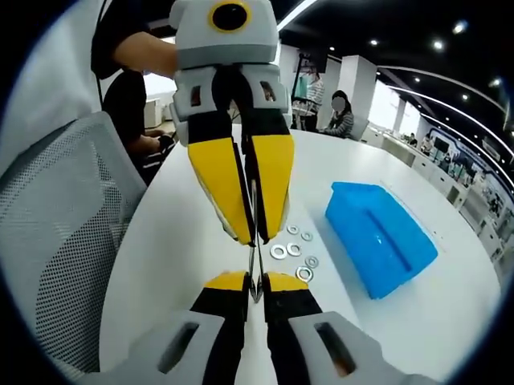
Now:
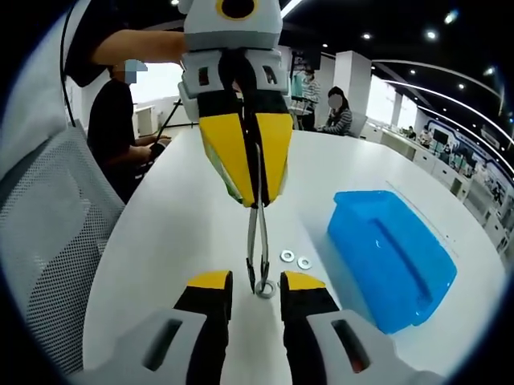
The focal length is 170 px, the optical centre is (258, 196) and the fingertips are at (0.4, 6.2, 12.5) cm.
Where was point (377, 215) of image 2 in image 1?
[369, 206]
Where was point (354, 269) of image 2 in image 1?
[348, 245]
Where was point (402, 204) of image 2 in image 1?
[391, 197]
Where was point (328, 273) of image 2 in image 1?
[327, 246]
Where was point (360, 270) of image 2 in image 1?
[353, 247]
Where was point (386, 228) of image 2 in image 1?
[377, 218]
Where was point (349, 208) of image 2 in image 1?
[344, 196]
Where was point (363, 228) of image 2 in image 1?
[356, 216]
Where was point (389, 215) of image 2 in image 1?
[379, 206]
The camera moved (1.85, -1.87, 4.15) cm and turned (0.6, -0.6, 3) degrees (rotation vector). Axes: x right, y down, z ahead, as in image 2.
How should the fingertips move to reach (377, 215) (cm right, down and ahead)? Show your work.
In image 1: (369, 206)
Lens distortion: too large to triangulate
Depth by eye: about 21.2 cm
Right of the camera: about 18.4 cm
Down from the camera: about 2.9 cm
From the fingertips = (right, down, depth) - fingertips = (18.4, 2.9, 21.2) - (0.4, 6.2, 12.5) = (18.0, -3.3, 8.7) cm
Is that point where the fingertips would close? no
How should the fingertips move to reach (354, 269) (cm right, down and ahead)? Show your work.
In image 1: (348, 245)
Lens distortion: too large to triangulate
Depth by eye: about 14.4 cm
Right of the camera: about 10.1 cm
Down from the camera: about 7.6 cm
From the fingertips = (right, down, depth) - fingertips = (10.1, 7.6, 14.4) - (0.4, 6.2, 12.5) = (9.7, 1.4, 1.9) cm
Is that point where the fingertips would close? no
